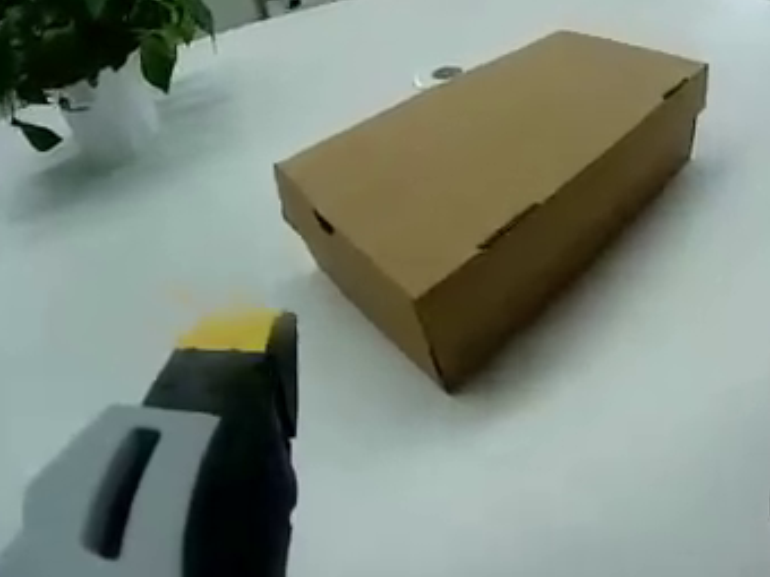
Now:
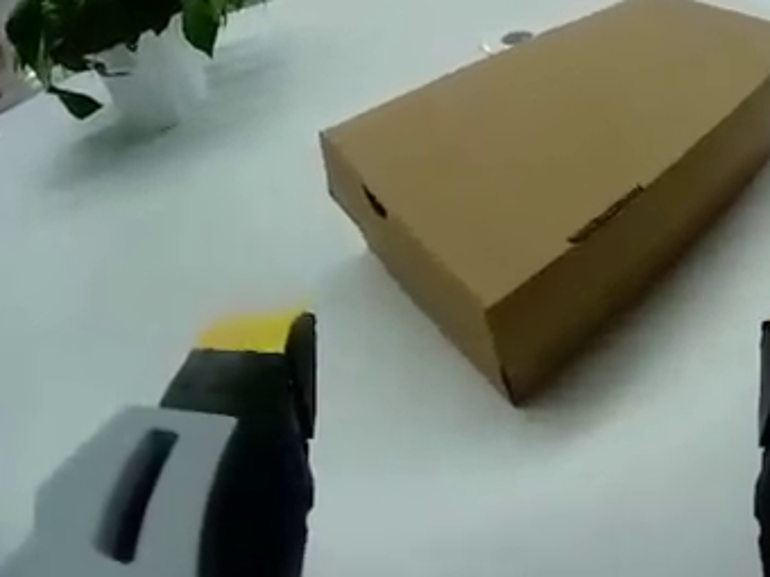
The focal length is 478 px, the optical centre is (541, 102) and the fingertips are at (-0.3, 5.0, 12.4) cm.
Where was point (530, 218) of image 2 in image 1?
[452, 230]
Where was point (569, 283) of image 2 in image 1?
[481, 285]
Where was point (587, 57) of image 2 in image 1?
[502, 95]
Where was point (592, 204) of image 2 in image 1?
[499, 218]
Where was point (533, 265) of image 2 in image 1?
[450, 266]
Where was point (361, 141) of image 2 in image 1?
[311, 172]
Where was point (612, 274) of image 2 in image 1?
[518, 280]
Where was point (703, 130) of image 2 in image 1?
[594, 154]
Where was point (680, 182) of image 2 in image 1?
[576, 199]
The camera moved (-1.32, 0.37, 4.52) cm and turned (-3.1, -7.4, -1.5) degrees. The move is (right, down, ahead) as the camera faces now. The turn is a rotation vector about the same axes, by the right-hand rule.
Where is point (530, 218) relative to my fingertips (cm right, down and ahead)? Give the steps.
Same point in image 1: (452, 230)
Lens distortion: too large to triangulate
Estimated depth ~ 17.9 cm
Right of the camera = (x - centre x) * depth / focal length = (530 - 541) * 17.9 / 478 = -0.4 cm
Down from the camera = (y - centre y) * depth / focal length = (218 - 102) * 17.9 / 478 = 4.3 cm
Offset = (right, down, depth) - fingertips = (-0.4, 4.3, 17.9) - (-0.3, 5.0, 12.4) = (-0.1, -0.7, 5.5) cm
Is that point where the fingertips would close? no
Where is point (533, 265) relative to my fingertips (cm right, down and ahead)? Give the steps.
Same point in image 1: (450, 266)
Lens distortion: too large to triangulate
Estimated depth ~ 15.8 cm
Right of the camera ~ -0.3 cm
Down from the camera ~ 5.6 cm
Offset = (right, down, depth) - fingertips = (-0.3, 5.6, 15.8) - (-0.3, 5.0, 12.4) = (0.0, 0.6, 3.4) cm
Is that point where the fingertips would close? no
